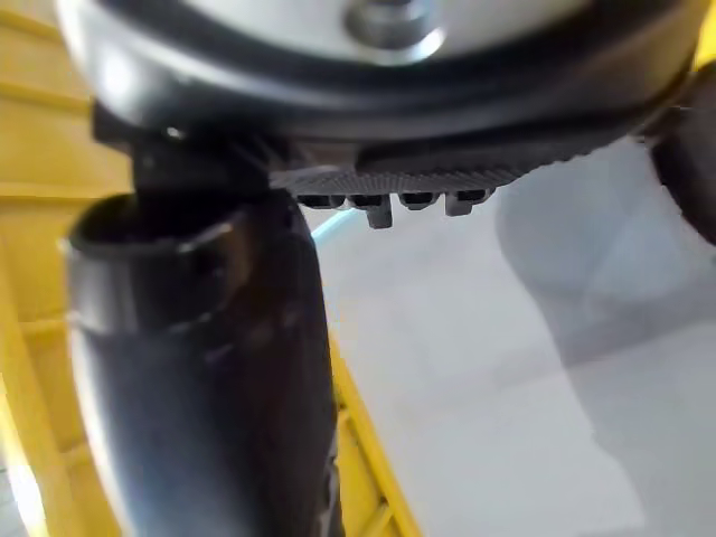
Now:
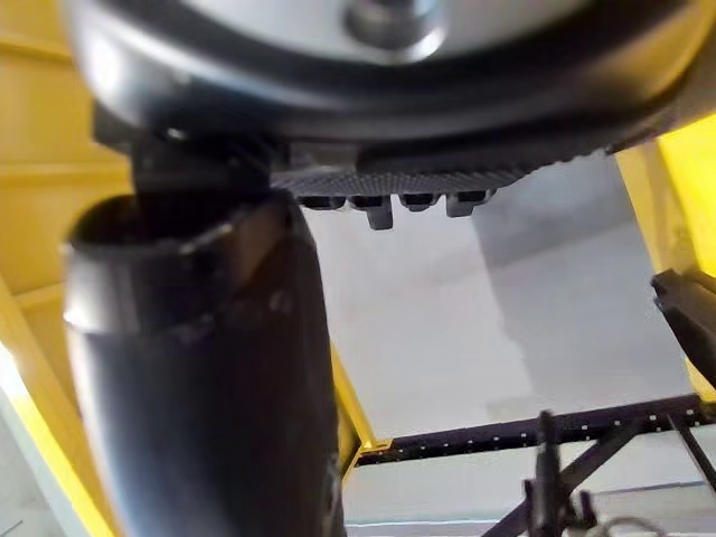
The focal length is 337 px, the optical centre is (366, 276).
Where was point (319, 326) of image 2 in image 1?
on the gripper
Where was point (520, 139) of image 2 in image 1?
on the gripper
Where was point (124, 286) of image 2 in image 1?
on the gripper
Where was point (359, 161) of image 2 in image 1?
on the gripper
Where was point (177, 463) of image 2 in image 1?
on the gripper
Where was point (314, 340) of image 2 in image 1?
on the gripper
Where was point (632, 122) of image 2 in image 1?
on the gripper
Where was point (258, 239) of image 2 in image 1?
on the gripper
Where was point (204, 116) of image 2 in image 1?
on the gripper
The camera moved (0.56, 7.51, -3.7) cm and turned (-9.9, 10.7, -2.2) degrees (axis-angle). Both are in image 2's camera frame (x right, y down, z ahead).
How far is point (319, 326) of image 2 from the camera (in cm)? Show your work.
Same point in image 1: it moves with the camera, so can't triangulate
Depth ≈ 6.6 cm
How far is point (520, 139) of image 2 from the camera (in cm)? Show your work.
Same point in image 1: it moves with the camera, so can't triangulate
Depth ≈ 6.4 cm
